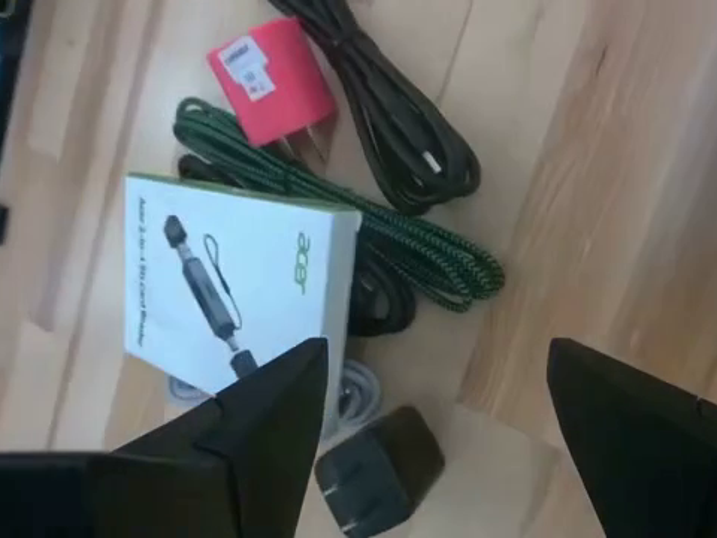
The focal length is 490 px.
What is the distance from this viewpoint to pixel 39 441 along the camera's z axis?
30.8cm

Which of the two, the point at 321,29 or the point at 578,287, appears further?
the point at 321,29

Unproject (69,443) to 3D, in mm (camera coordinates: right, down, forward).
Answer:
(-170, 103, 296)

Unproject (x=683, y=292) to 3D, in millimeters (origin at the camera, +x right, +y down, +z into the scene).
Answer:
(112, 8, 158)

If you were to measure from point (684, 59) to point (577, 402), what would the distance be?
0.457 ft

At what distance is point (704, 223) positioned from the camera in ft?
0.511

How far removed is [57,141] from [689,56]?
0.327m

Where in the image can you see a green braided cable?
(377,232)

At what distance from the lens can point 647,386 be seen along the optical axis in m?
0.076

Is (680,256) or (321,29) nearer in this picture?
(680,256)

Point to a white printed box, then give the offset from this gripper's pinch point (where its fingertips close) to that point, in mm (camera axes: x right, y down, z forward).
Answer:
(242,283), offset (-61, -14, 76)

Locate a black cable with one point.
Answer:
(399, 135)

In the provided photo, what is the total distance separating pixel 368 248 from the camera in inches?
7.77

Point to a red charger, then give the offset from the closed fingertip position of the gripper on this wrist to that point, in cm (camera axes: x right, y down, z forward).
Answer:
[272,82], offset (-5.1, -8.9, 7.8)

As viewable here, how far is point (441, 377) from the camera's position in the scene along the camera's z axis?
0.196 metres

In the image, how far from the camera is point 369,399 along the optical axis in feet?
0.675

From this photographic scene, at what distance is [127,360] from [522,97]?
0.789 ft

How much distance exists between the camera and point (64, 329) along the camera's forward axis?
29.8 cm

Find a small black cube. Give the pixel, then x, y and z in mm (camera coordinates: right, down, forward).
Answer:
(380, 467), at (8, 68, 165)

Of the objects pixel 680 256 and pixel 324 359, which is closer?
pixel 324 359

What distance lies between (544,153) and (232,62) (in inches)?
4.82

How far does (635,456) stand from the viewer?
7.1cm
